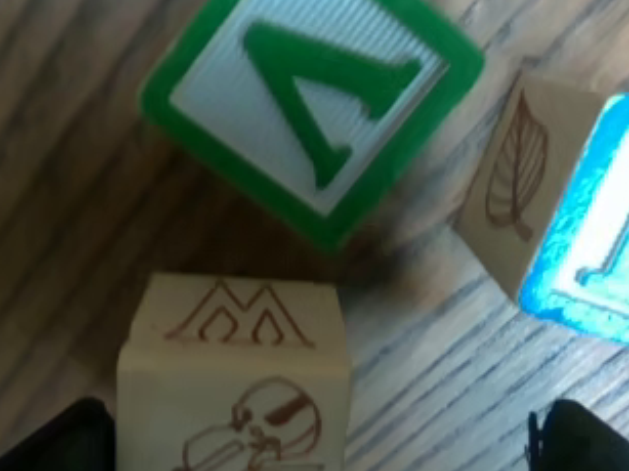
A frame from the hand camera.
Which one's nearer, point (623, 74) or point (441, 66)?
point (441, 66)

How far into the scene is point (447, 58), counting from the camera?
approx. 73 mm

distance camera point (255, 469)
approx. 90 mm

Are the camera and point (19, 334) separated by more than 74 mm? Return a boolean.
true

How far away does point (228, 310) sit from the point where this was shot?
approx. 100 mm

